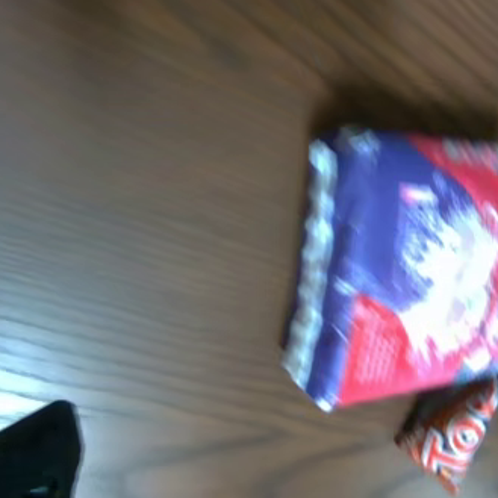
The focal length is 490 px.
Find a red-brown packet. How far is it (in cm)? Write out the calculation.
Pixel: (439, 436)
Endpoints: (415, 406), (482, 438)
Size in pixels = √((482 − 415)² + (438 − 406)²) = 74 px
True size ≈ 4.7 cm
Depth = focal length × true size ÷ size in pixels = 490 × 4.7 ÷ 74 = 31.1 cm
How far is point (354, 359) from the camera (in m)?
0.23
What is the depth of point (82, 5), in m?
0.19
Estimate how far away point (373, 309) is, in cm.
22.7
